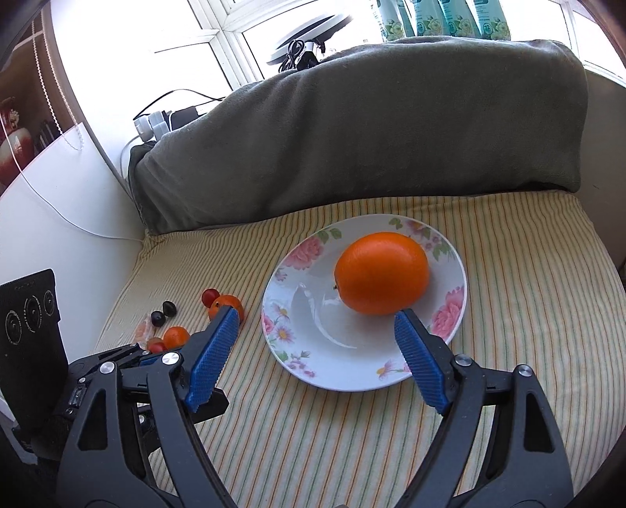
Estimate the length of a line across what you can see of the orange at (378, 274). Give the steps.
Actual size ≈ 7.4 cm
Edges: (338, 292), (426, 254)
Size in the image = √((426 − 338)² + (292 − 254)²) = 96 px
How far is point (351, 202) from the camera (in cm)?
30.2
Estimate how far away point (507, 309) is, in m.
0.15
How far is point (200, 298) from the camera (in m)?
0.31
